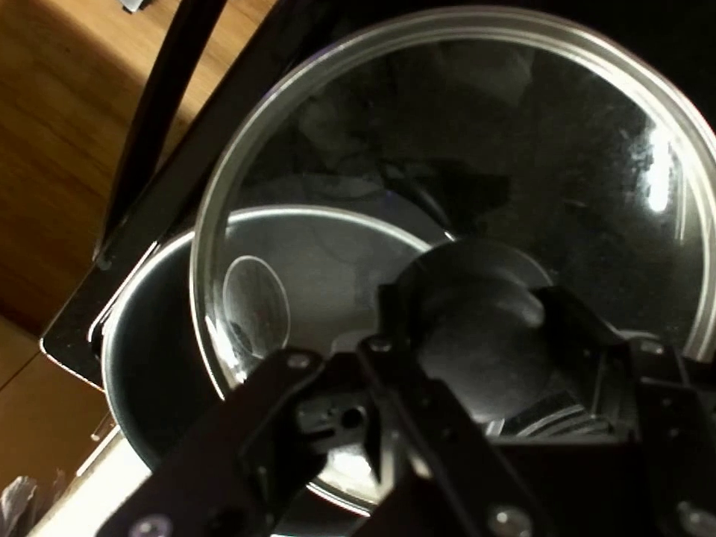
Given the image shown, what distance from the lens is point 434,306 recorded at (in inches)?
5.86

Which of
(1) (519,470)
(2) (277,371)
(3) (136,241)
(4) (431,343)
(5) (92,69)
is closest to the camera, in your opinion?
(1) (519,470)

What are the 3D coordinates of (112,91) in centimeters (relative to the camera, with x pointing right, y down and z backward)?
(-52.0, -37.7, -118.4)

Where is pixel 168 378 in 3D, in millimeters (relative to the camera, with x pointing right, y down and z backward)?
(-97, 56, -284)

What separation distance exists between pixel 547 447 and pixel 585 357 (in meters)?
0.05

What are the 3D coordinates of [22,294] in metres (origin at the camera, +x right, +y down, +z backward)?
(-0.841, 0.067, -1.404)

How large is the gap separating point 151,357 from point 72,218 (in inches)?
47.32

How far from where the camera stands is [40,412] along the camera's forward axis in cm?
129.3

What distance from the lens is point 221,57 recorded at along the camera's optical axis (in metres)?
1.11

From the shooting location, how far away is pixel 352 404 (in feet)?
0.39

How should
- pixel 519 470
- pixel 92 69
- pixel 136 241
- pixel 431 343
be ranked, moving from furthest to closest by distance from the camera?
pixel 92 69 → pixel 136 241 → pixel 431 343 → pixel 519 470

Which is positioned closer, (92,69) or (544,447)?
(544,447)

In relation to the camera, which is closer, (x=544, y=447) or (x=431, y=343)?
(x=544, y=447)

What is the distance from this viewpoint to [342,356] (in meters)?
0.13

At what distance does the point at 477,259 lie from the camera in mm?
159

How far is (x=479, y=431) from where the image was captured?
0.297 feet

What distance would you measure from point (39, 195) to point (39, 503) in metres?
0.77

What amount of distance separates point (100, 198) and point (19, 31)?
0.36 m

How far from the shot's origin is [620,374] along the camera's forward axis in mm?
115

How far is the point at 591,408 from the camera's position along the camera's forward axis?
0.13 metres

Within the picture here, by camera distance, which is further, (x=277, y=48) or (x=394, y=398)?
(x=277, y=48)

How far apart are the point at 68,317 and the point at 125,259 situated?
62 millimetres

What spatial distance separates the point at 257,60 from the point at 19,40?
1116 millimetres
